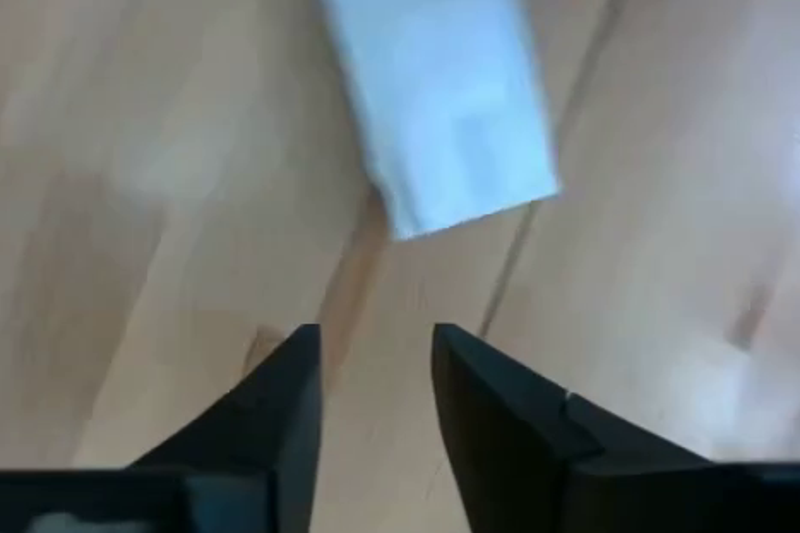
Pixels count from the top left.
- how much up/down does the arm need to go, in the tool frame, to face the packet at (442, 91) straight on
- 46 mm up.
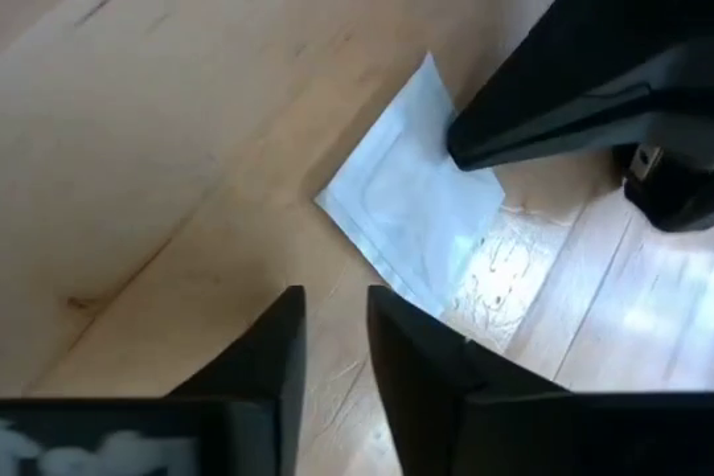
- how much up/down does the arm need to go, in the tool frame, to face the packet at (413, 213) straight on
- 15 mm up.
